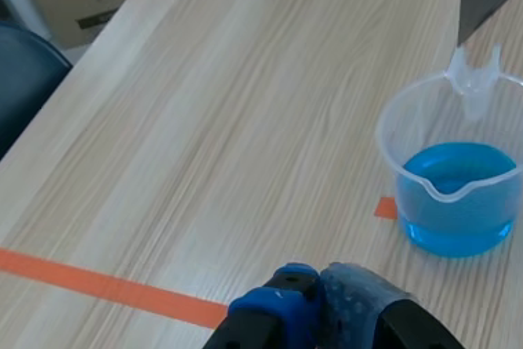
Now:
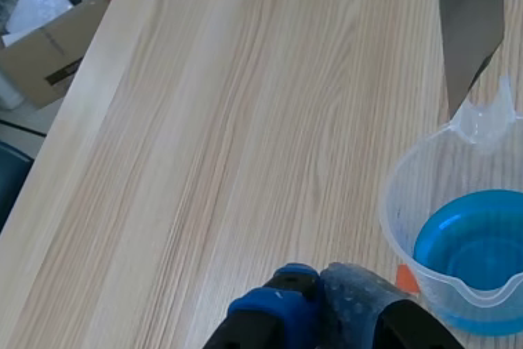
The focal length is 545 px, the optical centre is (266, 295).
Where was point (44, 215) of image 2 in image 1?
[76, 112]
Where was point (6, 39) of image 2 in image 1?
out of view
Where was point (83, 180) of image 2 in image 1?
[118, 89]
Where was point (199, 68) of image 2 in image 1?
[242, 14]
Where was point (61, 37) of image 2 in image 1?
out of view
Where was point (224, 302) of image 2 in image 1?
[227, 204]
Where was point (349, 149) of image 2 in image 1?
[360, 102]
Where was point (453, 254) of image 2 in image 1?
hidden
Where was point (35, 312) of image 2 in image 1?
[53, 189]
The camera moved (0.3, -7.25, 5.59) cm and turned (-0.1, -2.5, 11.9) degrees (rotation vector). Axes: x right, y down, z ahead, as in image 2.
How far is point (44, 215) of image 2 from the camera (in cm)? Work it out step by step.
In image 1: (76, 112)
Lens distortion: small
With the camera's turn undone = (76, 112) rotated by (0.1, 2.5, -11.9) degrees = (69, 154)
Parallax in y = 154 - 215 = -61 px
Pixels from centre = 154 - 295 = -141 px
Depth = (focal length * move down - pixels from centre * move ahead) / parallax = (545 * (-7.25) - (-141) * 5.59) / (-61) = (-3951.25 - (-788.19)) / (-61) = -3163.06 / (-61) = 51.9 cm
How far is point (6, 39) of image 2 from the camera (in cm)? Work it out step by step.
In image 1: out of view, so can't triangulate
Depth: about 198.7 cm
